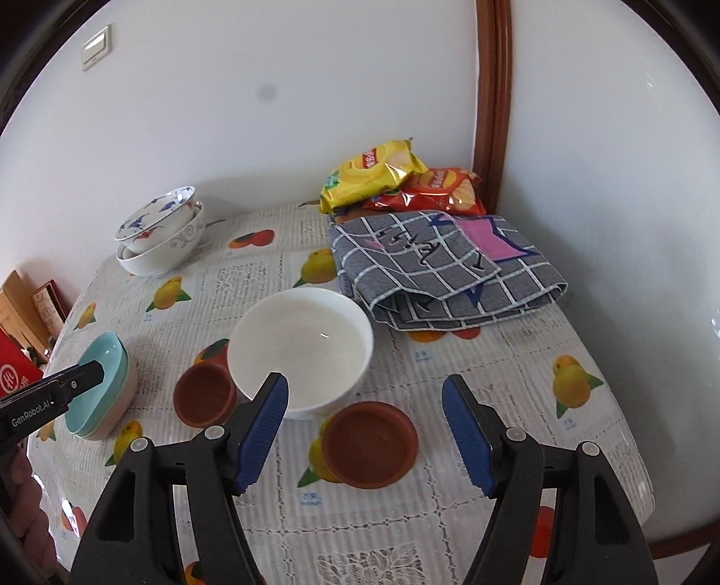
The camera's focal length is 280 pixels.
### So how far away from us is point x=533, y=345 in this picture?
267 mm

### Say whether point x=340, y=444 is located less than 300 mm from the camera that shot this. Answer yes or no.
Yes

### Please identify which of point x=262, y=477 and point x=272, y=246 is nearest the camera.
Point x=262, y=477

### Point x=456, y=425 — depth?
83 mm

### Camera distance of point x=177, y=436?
210 mm

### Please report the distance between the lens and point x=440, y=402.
235 mm

